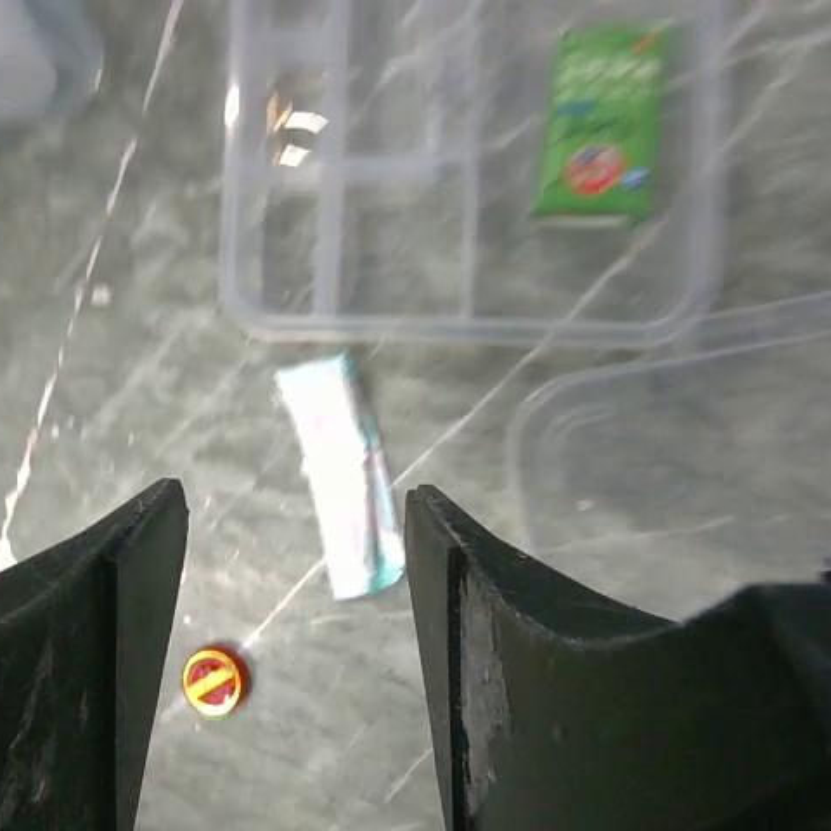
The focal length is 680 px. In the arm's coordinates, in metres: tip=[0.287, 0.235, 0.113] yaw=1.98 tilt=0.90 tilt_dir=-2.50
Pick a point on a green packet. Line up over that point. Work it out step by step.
Green packet: at (610, 68)
Going straight down, the gripper lands at: (392, 453)
Offset right in the picture ≈ 0.071 m
Offset up in the picture ≈ 0.120 m
Picture right, in the arm's axes = (cos(yaw), sin(yaw)) = (cos(1.98), sin(1.98)) = (-0.398, 0.917)
Picture up, in the arm's axes = (-sin(yaw), cos(yaw)) = (-0.917, -0.398)
Move = offset right · picture right + offset up · picture up = 0.071 · (-0.398, 0.917) + 0.120 · (-0.917, -0.398) = (-0.138, 0.017) m
New position = tip + move = (0.287, 0.235) + (-0.138, 0.017) = (0.149, 0.252) m
Distance to move = √((-0.138)² + 0.017²) = 0.139 m
Already lined up (within 0.02 m)? 0.139 ≥ 0.02, so no
